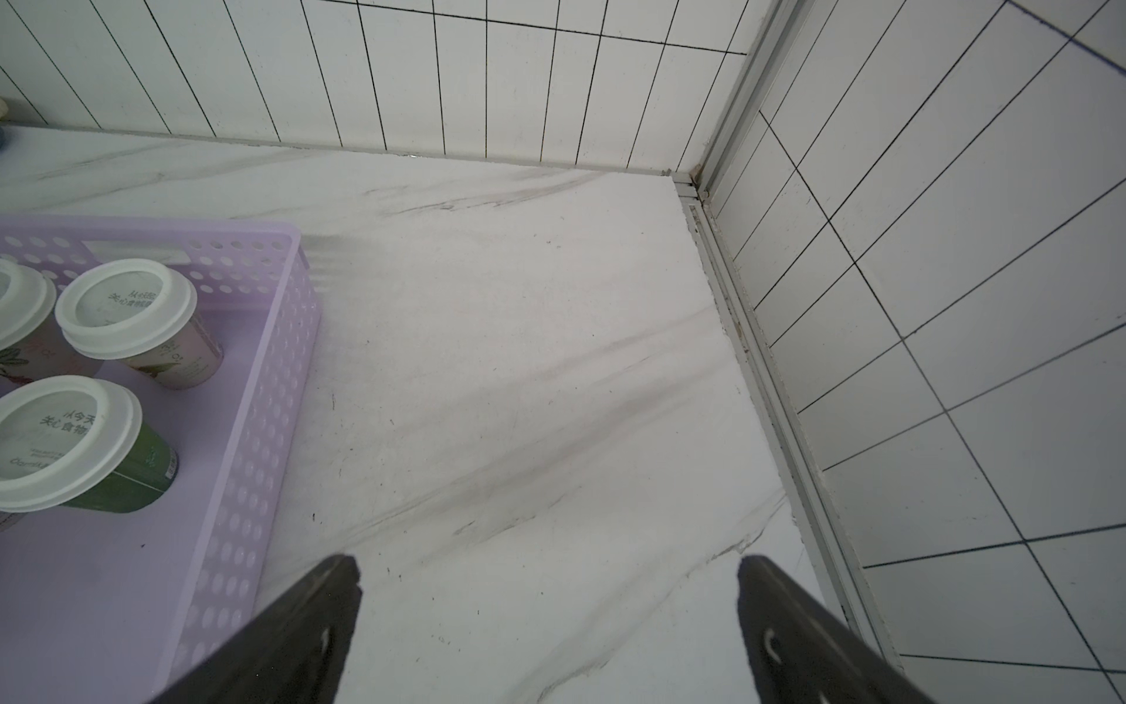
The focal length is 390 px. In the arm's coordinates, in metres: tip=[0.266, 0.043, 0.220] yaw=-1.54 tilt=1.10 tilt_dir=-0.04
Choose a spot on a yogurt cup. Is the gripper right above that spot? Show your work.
Yogurt cup: at (126, 316)
Going straight down, the gripper lands at: (508, 629)
Gap right in the image ≈ -0.273 m
Gap up in the image ≈ 0.158 m
Image right, in the arm's axes = (cos(yaw), sin(yaw)) = (cos(-1.54), sin(-1.54)) = (0.031, -1.000)
Image up, in the arm's axes = (-sin(yaw), cos(yaw)) = (1.000, 0.031)
Move = gap right × image right + gap up × image up = -0.273 × (0.031, -1.000) + 0.158 × (1.000, 0.031) = (0.150, 0.278) m
Target = tip + move = (0.266, 0.043) + (0.150, 0.278) = (0.416, 0.321) m
Distance to move = √(0.150² + 0.278²) = 0.316 m
Lined up (within 0.02 m)? 0.316 ≥ 0.02, so no
